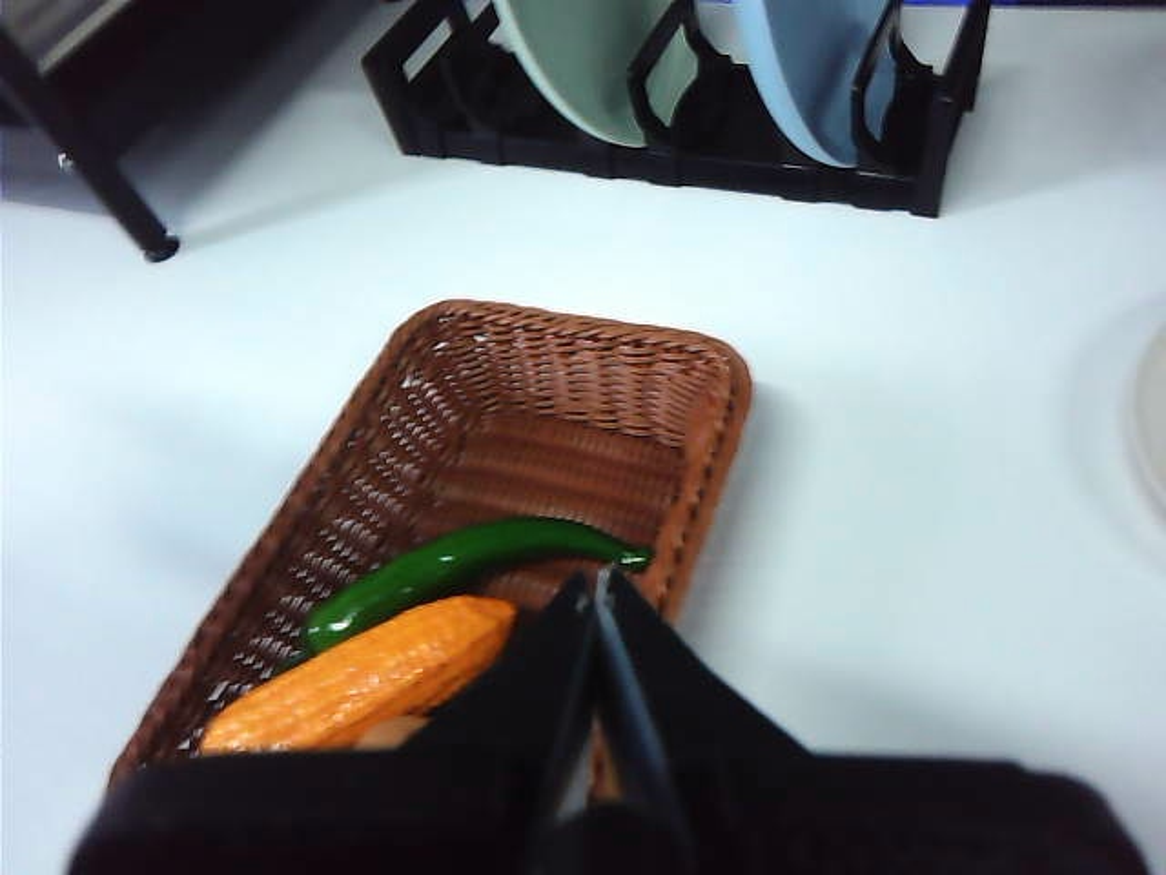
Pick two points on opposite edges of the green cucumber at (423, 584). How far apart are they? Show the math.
Physical size ≈ 13.9 cm
Opposite edges: (309, 616), (607, 533)
Size in the image = √((607 - 309)² + (616 - 533)²) = 309 px
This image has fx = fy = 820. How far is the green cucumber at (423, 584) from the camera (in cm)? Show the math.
Depth = focal length · physical size / size in the image = 820 · 13.9 / 309 = 36.9 cm
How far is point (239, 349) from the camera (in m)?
0.564
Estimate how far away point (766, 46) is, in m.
0.419
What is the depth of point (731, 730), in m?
0.083
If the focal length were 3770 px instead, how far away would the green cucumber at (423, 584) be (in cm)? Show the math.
Depth = focal length · physical size / size in the image = 3770 · 13.9 / 309 = 169.6 cm
